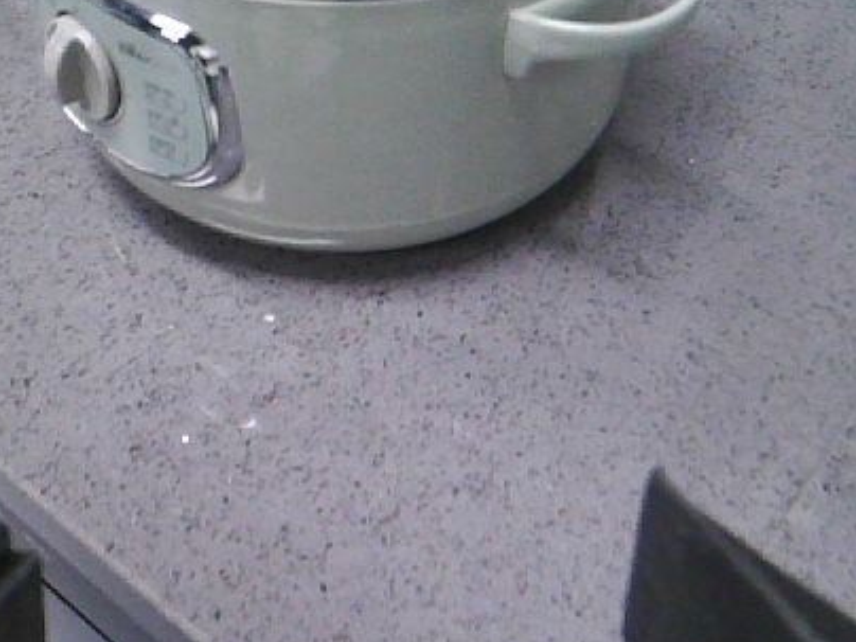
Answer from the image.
how far till the fingertips are even with the round knob near (77, 64)
(in cm)
Answer:
27.5 cm
Fingertips: closer than 59 cm to the pot near (393, 107)?
Answer:
yes
up or down in the picture so the gripper points at the round knob near (77, 64)
Answer:
up
Which way, and how far, should the hand shift sideways to be centered on the round knob near (77, 64)? (in cm)
Answer:
left by 8.7 cm
